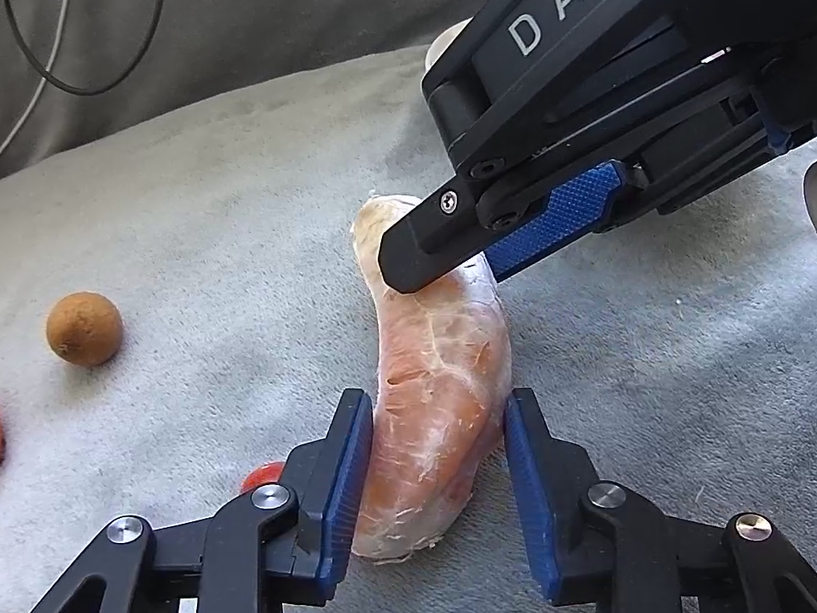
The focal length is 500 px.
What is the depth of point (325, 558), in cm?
6.9
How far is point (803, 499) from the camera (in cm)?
11.1
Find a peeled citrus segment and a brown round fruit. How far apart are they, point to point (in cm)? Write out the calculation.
Peeled citrus segment: at (441, 352), depth ≈ 11.9 cm
Brown round fruit: at (84, 328), depth ≈ 13.8 cm
Gap in the image plane ≈ 12.2 cm
Depth gap = 13.8 - 11.9 = 1.9 cm
Total distance = √(gap in the image plane² + depth gap²) = √(12.2² + 1.9²) = 12.3 cm
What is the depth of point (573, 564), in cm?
6.6
